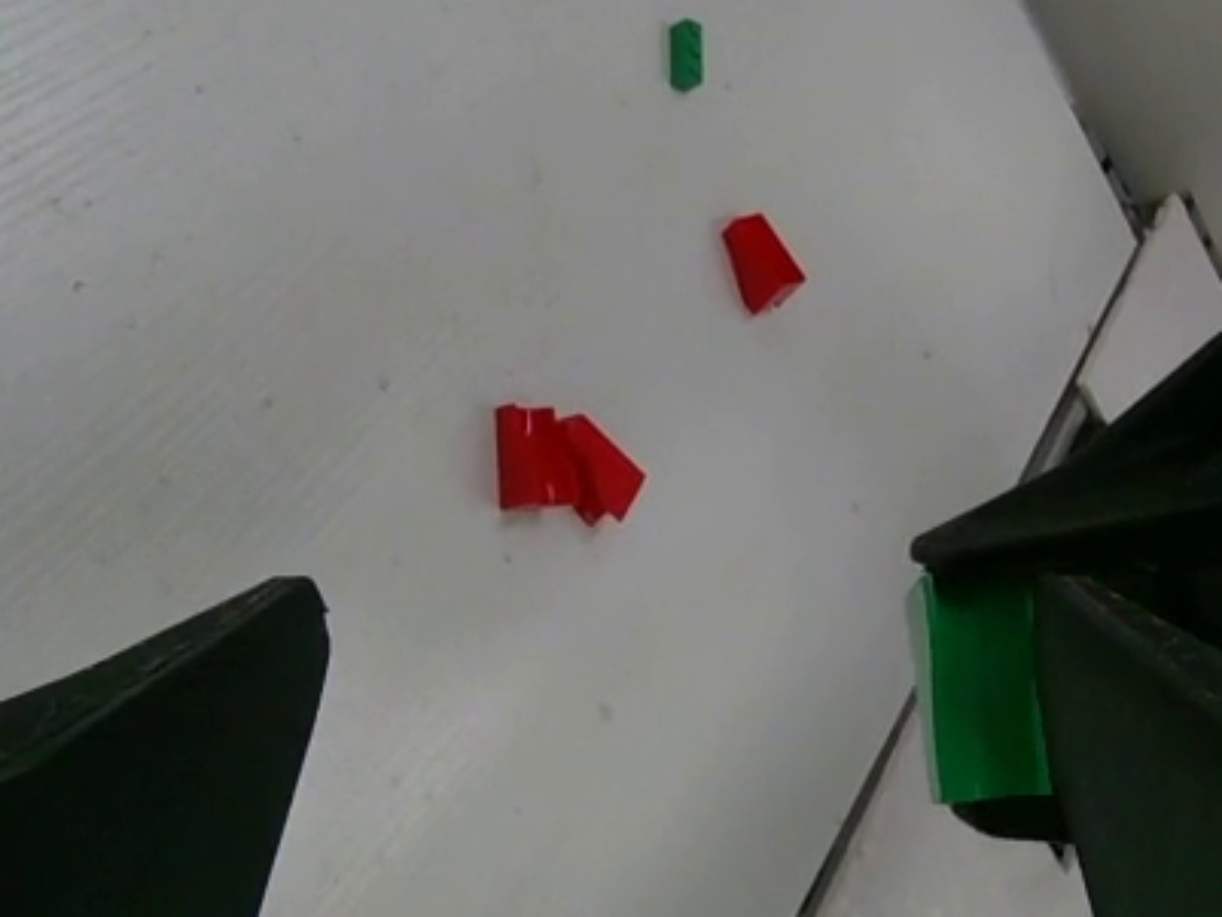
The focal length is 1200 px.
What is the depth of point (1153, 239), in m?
0.694
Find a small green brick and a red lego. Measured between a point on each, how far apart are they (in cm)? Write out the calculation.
Small green brick: pixel (684, 41), depth: about 43.4 cm
Red lego: pixel (763, 269), depth: about 44.0 cm
Difference across the image: about 8.8 cm
Depth difference = 44.0 - 43.4 = 0.6 cm
Total distance = sqrt(difference across the image^2 + depth difference^2) = sqrt(8.8^2 + 0.6^2) = 8.8 cm
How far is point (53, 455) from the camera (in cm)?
27.6
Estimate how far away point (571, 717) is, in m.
0.369
